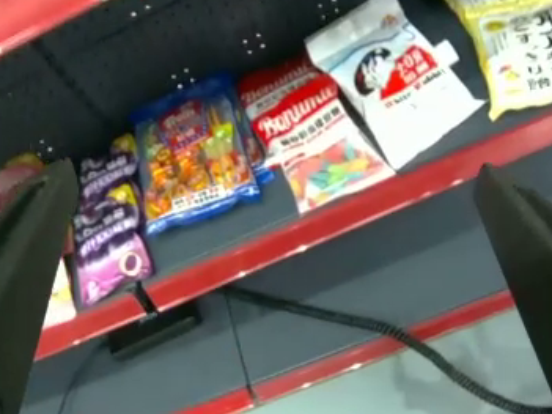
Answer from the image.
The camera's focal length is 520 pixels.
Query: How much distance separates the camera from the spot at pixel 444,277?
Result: ~96.9 cm
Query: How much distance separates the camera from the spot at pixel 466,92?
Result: ~65.6 cm
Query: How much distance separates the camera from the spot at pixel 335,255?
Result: ~104.3 cm
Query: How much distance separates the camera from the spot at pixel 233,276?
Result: ~68.0 cm
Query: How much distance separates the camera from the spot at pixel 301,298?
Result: ~102.0 cm
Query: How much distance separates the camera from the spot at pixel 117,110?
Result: ~79.6 cm
